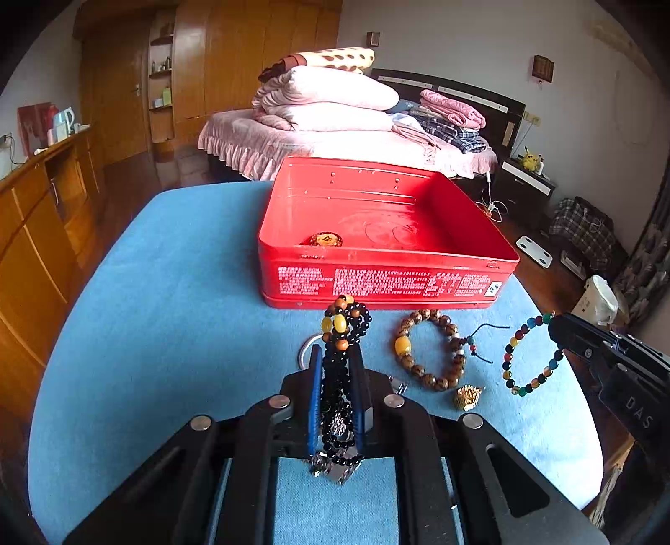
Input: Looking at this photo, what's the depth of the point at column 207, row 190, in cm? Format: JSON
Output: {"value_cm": 37.5}
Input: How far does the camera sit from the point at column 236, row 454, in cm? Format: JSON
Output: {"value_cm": 5.2}
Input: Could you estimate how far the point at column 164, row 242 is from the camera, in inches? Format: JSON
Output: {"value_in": 10.7}
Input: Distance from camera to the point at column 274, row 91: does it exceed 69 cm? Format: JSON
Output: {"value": true}
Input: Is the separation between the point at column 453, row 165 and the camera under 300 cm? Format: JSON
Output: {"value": true}
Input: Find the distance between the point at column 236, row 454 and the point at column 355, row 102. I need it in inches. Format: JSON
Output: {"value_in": 51.6}
